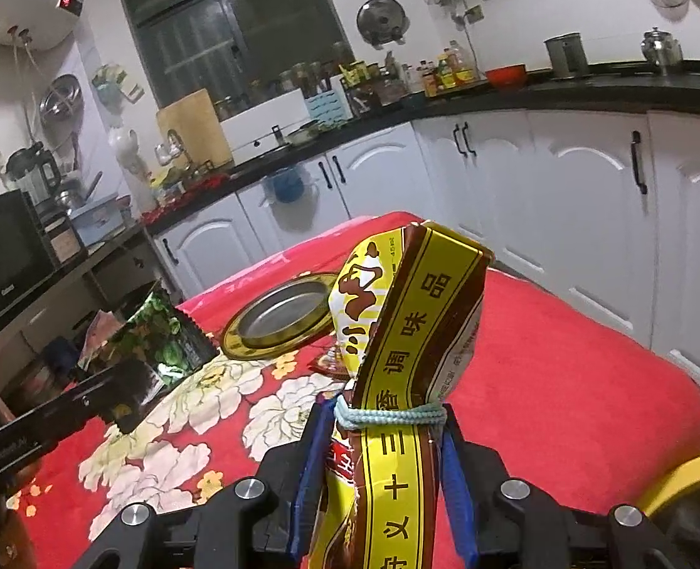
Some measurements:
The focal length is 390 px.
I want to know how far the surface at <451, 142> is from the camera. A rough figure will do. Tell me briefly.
Estimated at 1.4 metres.

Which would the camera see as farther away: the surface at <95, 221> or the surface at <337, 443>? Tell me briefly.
The surface at <95, 221>, I'd say.

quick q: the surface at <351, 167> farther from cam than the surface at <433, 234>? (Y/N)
Y.

